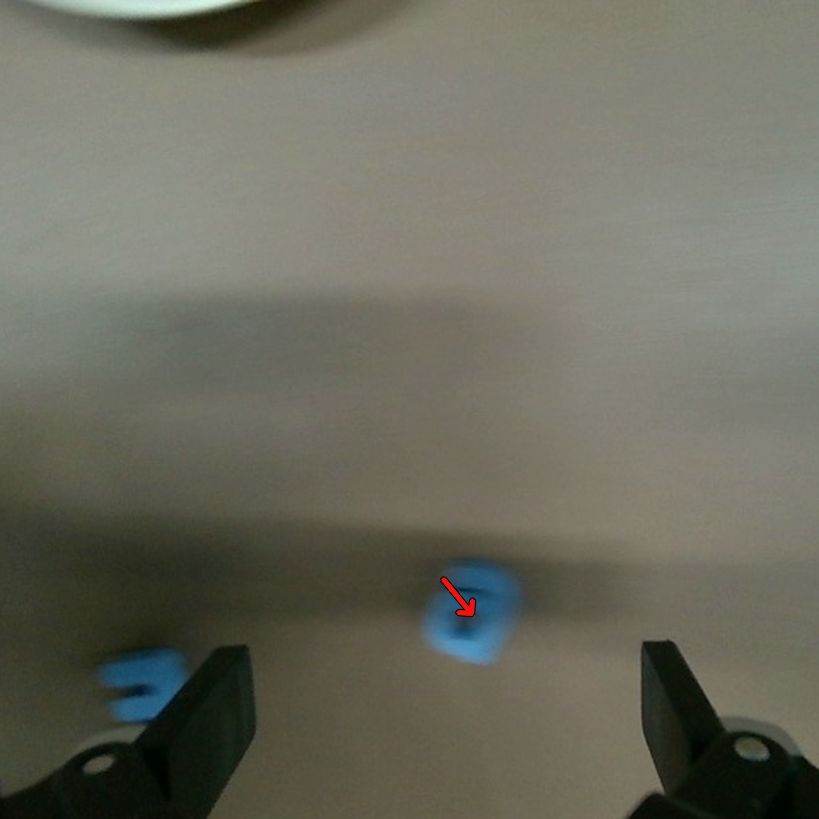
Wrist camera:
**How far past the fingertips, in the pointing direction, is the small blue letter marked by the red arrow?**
For the fingertips to be even with the small blue letter marked by the red arrow, the arm must advance 0.060 m.

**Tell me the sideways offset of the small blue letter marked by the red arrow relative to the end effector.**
Laterally, the small blue letter marked by the red arrow lies away from the gripper tips by 0.004 m to the right.

